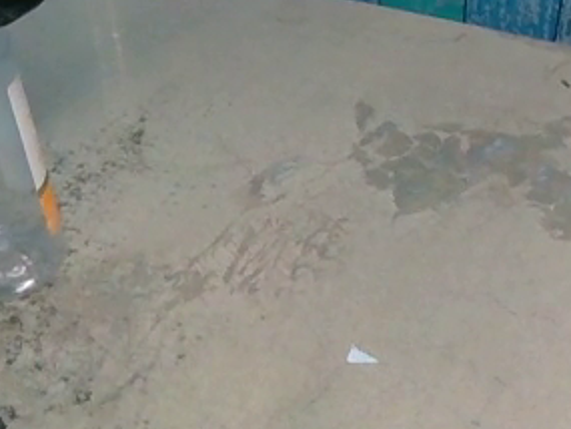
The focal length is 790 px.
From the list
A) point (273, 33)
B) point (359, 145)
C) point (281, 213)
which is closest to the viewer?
point (281, 213)

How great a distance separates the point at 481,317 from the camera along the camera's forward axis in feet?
1.204

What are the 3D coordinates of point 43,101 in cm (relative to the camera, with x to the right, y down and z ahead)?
(-15.8, -7.5, 52.8)

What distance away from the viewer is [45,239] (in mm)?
385

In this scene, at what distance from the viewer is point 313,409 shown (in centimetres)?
33.3

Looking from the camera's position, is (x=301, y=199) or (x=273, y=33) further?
(x=273, y=33)

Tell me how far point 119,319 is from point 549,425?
0.652 ft

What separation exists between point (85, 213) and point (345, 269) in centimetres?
14.8

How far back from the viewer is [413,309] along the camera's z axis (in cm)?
37.3

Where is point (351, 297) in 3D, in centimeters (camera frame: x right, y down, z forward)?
(3.3, 4.0, 38.1)

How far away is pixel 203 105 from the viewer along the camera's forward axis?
1.704ft

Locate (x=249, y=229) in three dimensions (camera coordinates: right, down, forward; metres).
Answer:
(-0.018, 0.008, 0.422)

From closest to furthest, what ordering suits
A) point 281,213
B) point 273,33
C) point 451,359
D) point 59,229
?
point 451,359
point 59,229
point 281,213
point 273,33

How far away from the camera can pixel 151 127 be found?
0.502m

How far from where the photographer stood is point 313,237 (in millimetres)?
416

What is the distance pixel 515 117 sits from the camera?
1.636 feet

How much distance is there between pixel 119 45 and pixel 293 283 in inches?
11.14

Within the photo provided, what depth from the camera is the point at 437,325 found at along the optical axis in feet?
1.197

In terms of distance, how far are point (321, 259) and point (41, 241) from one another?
0.136 meters

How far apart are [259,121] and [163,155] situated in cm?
6.6

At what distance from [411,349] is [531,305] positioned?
0.216 ft

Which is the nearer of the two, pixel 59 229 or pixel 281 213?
pixel 59 229
